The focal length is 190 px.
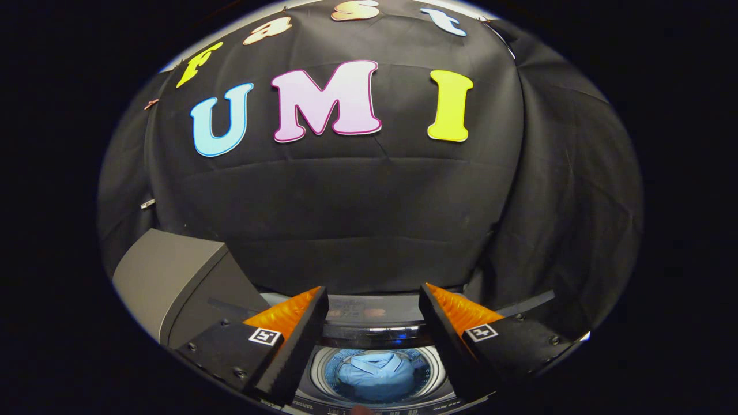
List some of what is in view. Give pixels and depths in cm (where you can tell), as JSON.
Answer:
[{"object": "black cloth wall", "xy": [369, 207], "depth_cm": 60.1}, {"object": "light blue shirt", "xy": [376, 374]}, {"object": "grey lid", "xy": [172, 282]}, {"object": "top-loading washing machine", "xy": [369, 323]}]

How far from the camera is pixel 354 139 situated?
1.611ft

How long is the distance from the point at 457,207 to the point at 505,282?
1.439ft

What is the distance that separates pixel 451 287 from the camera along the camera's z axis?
828 mm

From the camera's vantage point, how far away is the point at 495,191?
1.920 feet

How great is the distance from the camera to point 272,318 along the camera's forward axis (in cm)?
8.9

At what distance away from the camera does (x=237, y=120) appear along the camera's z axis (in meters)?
0.412

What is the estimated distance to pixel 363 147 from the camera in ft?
1.655

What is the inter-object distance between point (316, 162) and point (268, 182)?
180 millimetres

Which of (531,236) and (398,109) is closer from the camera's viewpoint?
(398,109)

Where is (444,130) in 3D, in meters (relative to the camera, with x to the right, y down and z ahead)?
(0.208, -0.288, 0.481)

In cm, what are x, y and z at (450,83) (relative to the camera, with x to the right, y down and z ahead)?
(23.0, -45.2, 39.6)

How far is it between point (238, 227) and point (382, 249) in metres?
0.578

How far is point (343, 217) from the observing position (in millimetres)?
612

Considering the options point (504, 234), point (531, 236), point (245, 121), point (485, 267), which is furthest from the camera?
point (485, 267)

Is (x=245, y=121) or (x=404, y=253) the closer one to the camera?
(x=245, y=121)

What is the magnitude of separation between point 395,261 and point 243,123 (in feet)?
2.623

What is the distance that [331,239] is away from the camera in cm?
65.2
